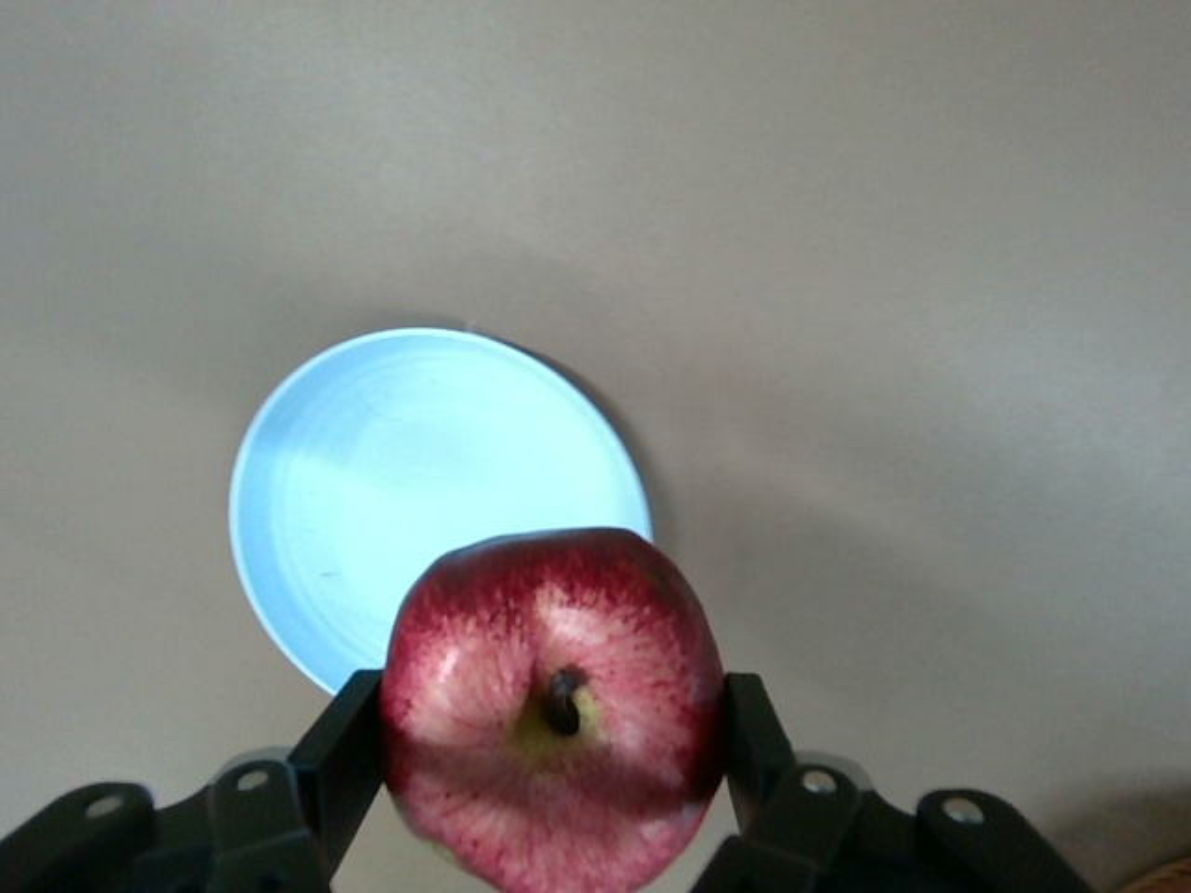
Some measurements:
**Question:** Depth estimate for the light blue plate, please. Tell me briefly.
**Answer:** 347 millimeters, roughly.

